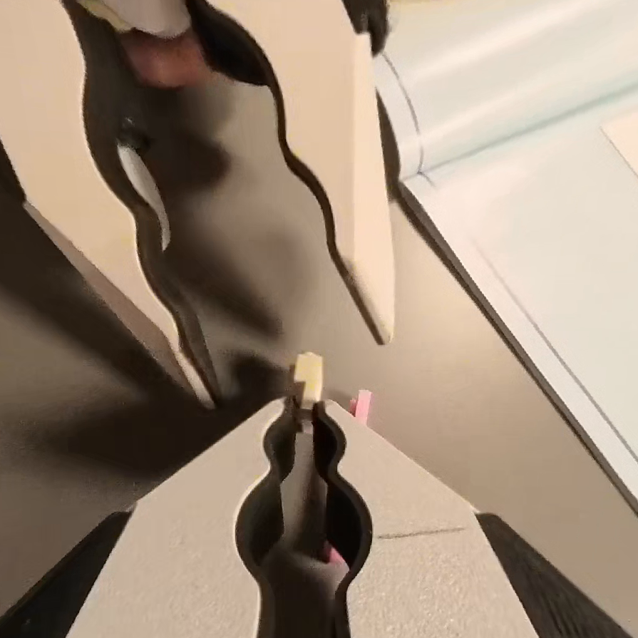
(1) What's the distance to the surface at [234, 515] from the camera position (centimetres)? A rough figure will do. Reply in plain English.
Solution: The surface at [234, 515] has a depth from the camera of 9 centimetres.
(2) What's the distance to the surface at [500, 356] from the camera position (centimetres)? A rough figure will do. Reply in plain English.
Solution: The surface at [500, 356] has a depth from the camera of 18 centimetres.
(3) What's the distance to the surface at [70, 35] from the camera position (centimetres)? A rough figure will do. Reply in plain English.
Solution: The surface at [70, 35] has a depth from the camera of 14 centimetres.
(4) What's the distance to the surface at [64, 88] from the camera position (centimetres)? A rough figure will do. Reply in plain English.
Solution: The surface at [64, 88] has a depth from the camera of 14 centimetres.
